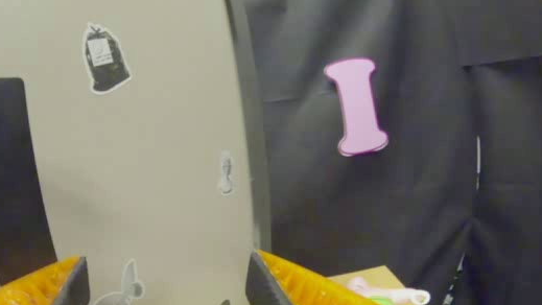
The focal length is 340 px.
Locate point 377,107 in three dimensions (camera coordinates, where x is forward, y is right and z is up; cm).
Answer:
(90.8, 30.6, 13.4)

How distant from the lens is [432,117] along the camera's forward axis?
3.010ft

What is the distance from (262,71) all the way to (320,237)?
0.536 meters

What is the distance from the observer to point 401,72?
910 millimetres

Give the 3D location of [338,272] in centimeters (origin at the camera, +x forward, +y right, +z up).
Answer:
(92.2, 22.1, -38.7)

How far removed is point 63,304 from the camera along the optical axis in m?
0.094

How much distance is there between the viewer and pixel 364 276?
863 mm

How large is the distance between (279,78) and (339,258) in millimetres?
591

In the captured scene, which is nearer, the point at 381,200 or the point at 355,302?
the point at 355,302

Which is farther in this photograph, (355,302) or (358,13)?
(358,13)

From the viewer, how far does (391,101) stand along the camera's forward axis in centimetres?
91.1

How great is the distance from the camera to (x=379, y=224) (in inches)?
36.31

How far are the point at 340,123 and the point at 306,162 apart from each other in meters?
0.150

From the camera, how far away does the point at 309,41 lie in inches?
35.33

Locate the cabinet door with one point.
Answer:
[81,165]

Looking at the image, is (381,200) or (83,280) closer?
(83,280)

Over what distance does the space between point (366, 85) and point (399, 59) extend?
15.0 cm

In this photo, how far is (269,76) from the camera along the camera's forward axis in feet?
2.929
